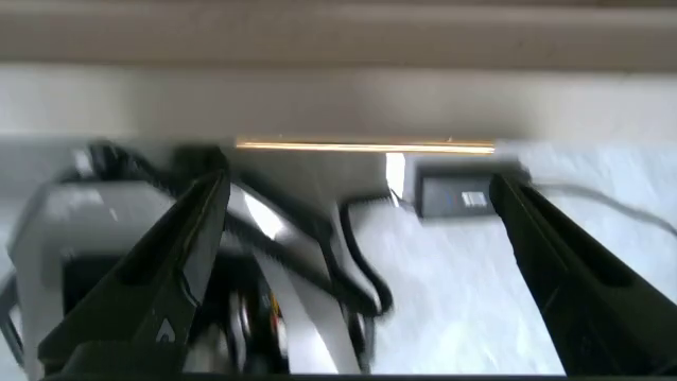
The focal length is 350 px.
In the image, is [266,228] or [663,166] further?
[663,166]

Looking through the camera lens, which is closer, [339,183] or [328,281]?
[328,281]

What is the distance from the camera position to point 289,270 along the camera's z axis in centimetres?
45.7

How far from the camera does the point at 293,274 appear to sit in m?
0.46

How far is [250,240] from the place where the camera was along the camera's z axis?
1.411 ft

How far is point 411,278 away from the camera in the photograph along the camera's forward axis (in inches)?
29.02

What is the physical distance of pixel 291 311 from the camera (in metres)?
0.48

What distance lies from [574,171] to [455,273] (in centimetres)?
29.9

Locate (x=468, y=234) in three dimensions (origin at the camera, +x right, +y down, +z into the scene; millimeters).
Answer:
(258, 86, 693)

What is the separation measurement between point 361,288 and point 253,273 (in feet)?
0.52

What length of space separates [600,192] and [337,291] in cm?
55.6

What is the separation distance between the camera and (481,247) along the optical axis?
70.7 cm

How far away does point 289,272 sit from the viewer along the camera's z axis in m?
0.46

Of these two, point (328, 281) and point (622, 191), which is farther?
point (622, 191)

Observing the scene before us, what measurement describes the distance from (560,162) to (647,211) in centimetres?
22.5

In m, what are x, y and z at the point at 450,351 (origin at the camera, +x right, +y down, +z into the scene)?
(0.267, 0.386, 0.833)

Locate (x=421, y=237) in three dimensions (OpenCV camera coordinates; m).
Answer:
(0.165, 0.092, 0.694)

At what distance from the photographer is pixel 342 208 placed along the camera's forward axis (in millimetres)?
671

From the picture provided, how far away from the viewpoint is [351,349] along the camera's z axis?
20.59 inches

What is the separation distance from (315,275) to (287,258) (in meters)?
0.05

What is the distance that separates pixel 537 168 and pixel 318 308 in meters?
0.47
